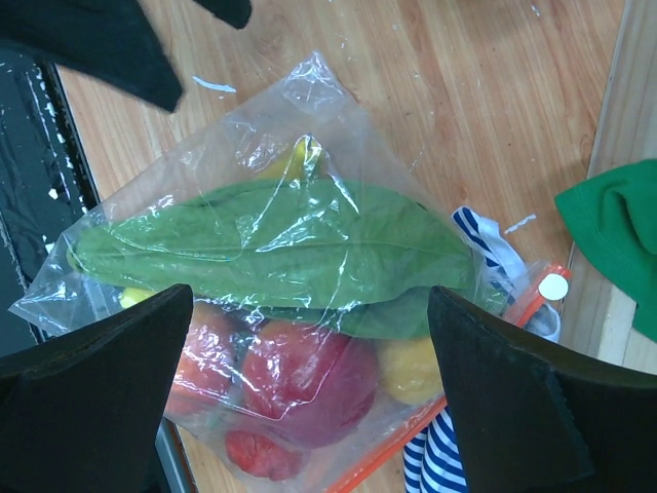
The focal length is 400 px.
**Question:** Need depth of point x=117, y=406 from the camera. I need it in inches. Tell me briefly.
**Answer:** Depth: 3.8 inches.

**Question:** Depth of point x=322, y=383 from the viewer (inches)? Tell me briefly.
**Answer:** Roughly 8.0 inches.

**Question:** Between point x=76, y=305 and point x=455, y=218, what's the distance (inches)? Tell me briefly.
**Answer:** Looks like 9.5 inches.

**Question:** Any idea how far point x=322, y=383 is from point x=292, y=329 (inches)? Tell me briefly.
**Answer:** Straight line: 1.2 inches.

